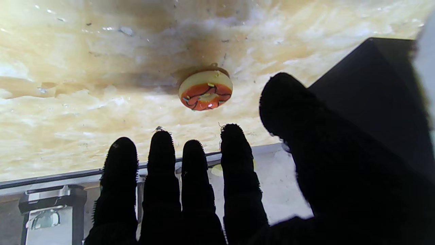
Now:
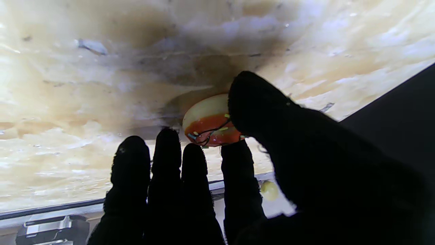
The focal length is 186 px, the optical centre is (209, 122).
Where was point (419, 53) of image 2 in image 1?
[338, 44]
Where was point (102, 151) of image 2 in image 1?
[111, 114]
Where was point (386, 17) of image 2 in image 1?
[305, 20]
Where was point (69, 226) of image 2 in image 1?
[68, 193]
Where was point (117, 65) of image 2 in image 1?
[137, 43]
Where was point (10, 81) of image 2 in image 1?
[68, 50]
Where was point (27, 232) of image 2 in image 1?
[29, 199]
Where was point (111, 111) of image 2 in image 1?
[126, 77]
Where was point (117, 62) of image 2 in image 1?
[138, 42]
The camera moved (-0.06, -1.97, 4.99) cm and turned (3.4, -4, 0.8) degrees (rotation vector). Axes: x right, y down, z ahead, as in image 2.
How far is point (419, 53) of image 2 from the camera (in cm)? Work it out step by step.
In image 1: (338, 44)
Lens distortion: too large to triangulate
Depth ~ 10.5 cm
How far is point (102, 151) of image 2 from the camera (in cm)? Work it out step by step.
In image 1: (111, 114)
Lens distortion: small
Without the rotation = (111, 114) rotated by (-3.4, 4, -0.8) degrees = (127, 126)
Disparity in x = 127 - 102 = 25 px
Pixels from centre = 127 - 209 = -82 px
Depth = (focal length * move right - pixels from centre * move ahead) / disparity = (186 * (-0.06) - (-82) * 4.99) / 25 = (-11.16 - (-409.18)) / 25 = 398.02 / 25 = 15.9 cm
